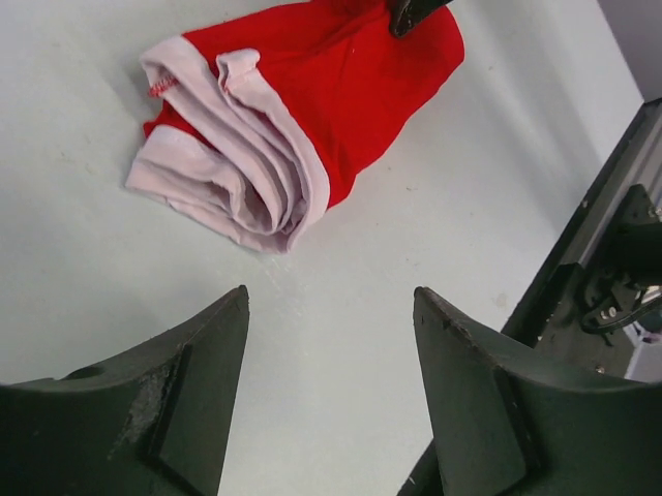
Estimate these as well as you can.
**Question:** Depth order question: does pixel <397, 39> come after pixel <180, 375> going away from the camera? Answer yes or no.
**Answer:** Yes.

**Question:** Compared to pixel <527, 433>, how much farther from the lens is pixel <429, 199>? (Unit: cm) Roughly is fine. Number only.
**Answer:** 23

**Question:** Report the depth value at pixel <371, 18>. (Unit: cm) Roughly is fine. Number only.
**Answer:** 24

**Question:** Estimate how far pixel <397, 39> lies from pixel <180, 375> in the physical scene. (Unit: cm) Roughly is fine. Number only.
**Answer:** 25

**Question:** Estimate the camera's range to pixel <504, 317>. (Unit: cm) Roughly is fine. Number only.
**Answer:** 32

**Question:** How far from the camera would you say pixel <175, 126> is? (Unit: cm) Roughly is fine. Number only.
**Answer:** 19

